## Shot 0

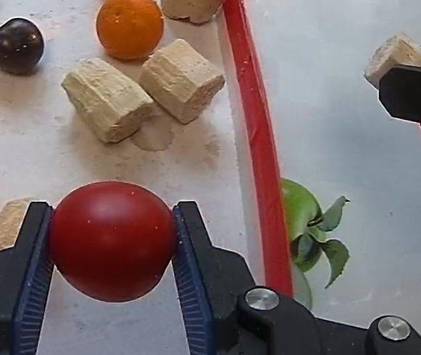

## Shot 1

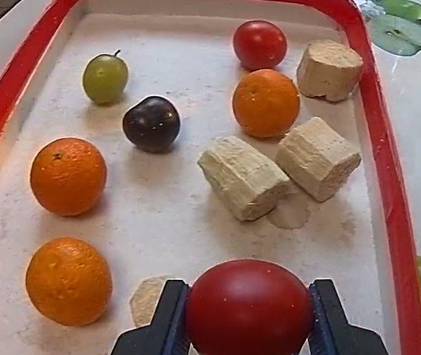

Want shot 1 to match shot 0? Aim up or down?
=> Down.
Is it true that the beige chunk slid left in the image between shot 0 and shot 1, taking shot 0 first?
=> No.
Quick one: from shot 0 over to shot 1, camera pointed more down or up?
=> Up.
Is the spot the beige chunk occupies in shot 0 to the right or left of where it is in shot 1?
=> Left.
